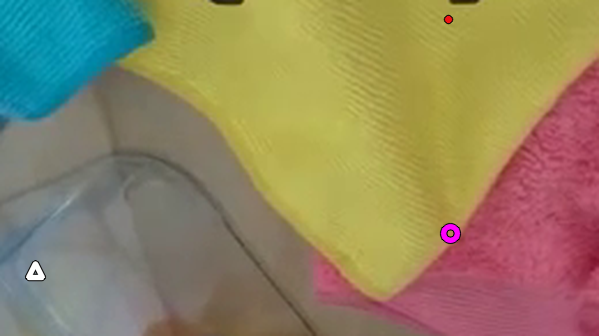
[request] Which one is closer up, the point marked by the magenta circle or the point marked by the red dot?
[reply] The point marked by the red dot.
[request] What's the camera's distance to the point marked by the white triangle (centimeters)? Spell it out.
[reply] Thirty-eight centimetres.
